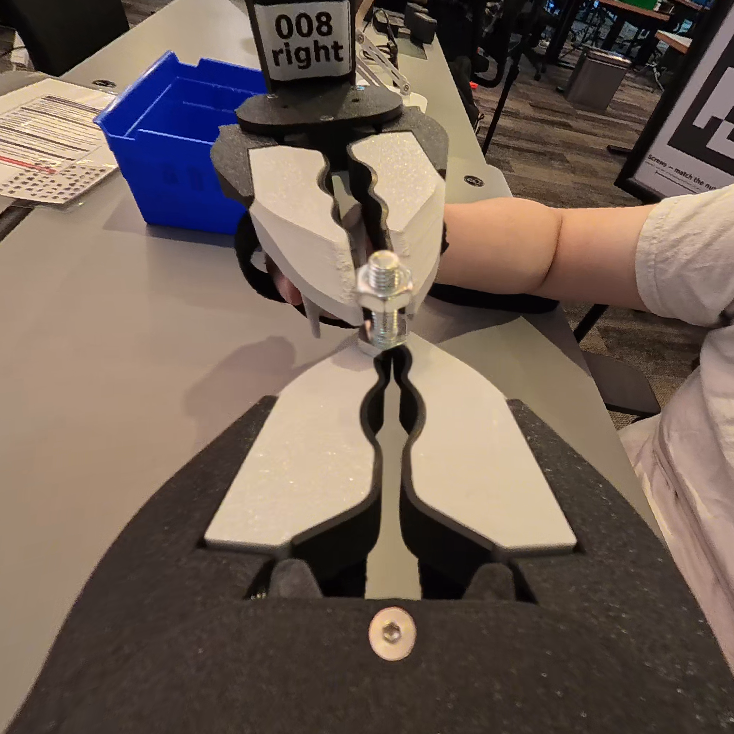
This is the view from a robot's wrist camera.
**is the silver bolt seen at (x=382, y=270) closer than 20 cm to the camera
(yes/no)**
yes

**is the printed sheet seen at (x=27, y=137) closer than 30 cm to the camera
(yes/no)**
no

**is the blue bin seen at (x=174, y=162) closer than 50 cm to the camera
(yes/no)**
yes

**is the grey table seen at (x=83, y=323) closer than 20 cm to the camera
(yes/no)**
no

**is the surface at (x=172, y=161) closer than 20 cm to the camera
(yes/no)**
no

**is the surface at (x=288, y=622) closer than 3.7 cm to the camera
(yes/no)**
no

